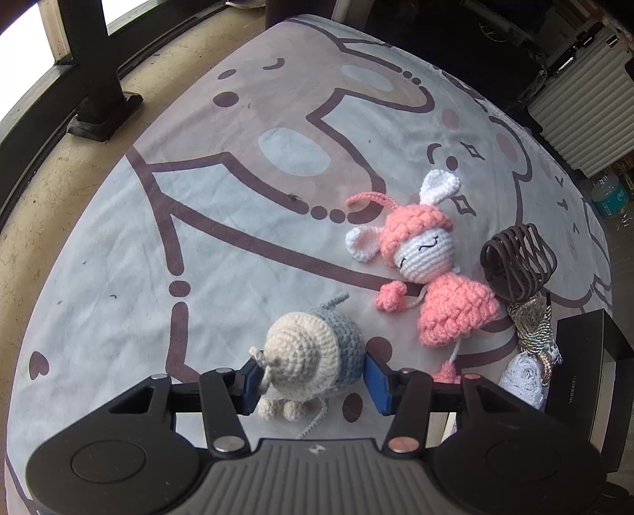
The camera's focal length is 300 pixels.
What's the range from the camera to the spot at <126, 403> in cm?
about 7.4 centimeters

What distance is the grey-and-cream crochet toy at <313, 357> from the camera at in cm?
about 13.3 centimeters

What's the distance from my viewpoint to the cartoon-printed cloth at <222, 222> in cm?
about 20.2 centimeters

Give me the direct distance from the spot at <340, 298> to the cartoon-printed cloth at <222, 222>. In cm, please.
about 10.0 centimeters

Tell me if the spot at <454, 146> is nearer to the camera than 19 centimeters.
no

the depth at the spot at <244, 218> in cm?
about 20.6 centimeters

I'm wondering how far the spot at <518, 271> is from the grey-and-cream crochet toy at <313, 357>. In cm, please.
about 18.8 centimeters

